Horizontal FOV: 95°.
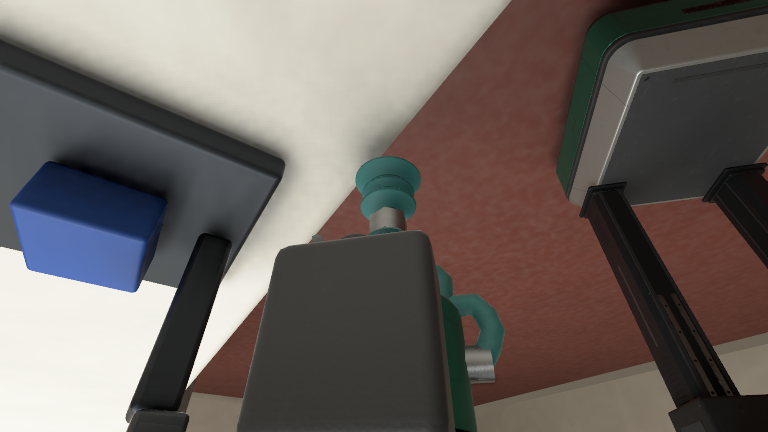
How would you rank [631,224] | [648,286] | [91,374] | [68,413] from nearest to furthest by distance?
[91,374] < [68,413] < [648,286] < [631,224]

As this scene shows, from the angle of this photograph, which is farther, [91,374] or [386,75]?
[91,374]

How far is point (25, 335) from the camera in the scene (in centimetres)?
29.3

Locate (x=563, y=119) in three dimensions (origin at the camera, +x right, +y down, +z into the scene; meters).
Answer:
(0.584, -0.314, 1.147)

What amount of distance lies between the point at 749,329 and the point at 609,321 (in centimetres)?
108.8

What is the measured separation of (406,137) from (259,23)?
112.8cm

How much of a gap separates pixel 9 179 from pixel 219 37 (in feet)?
0.348

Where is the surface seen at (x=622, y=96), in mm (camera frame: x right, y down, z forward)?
(554, -277, 818)

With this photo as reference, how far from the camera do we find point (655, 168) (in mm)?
974

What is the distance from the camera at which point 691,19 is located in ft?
2.500

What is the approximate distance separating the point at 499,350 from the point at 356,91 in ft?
0.296

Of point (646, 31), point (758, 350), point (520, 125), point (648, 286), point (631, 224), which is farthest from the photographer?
point (758, 350)

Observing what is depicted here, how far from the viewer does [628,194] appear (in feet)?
3.466

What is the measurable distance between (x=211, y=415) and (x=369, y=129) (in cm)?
484.4

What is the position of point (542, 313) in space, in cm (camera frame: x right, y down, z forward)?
(104.4, 64.2, 232.2)

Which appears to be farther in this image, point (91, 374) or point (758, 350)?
point (758, 350)

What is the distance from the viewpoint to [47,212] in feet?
0.384

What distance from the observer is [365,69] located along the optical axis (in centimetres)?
11.3

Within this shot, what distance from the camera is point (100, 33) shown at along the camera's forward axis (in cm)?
10.4

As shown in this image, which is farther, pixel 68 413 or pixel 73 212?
pixel 68 413

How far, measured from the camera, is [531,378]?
353.6 cm

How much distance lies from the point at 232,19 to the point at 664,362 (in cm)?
102.9

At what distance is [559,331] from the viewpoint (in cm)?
256.6
